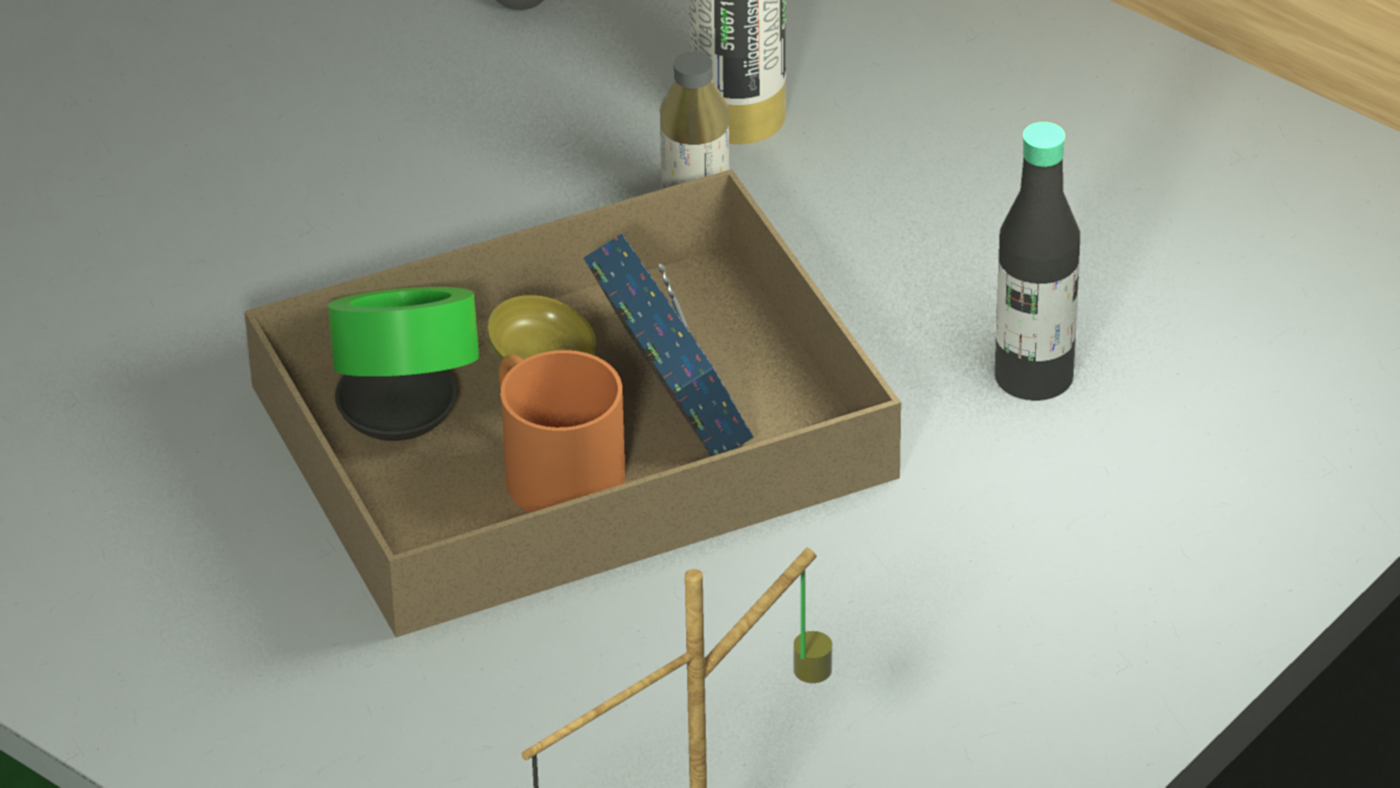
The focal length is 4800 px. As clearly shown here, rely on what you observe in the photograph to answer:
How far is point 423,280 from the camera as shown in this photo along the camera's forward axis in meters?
3.64

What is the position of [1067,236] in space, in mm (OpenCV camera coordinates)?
(270, -116, 3524)

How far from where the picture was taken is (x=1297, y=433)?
3582 mm

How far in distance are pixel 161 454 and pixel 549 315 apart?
1.013 ft

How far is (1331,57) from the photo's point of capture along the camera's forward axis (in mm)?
3857

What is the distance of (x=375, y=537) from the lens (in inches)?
133.99

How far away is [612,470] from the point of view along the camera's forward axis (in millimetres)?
3512

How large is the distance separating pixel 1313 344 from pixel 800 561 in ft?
2.30

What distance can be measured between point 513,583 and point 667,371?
0.20m

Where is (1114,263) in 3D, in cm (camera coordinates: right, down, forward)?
(32.2, -10.1, 373.3)

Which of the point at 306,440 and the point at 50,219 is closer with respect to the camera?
the point at 306,440

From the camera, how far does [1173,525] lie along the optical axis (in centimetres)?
350.9

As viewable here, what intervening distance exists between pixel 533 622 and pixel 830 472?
25.1 centimetres

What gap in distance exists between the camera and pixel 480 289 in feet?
12.04

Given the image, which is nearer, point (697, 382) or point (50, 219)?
point (697, 382)

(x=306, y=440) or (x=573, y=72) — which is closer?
(x=306, y=440)

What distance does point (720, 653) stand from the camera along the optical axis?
308.2 centimetres
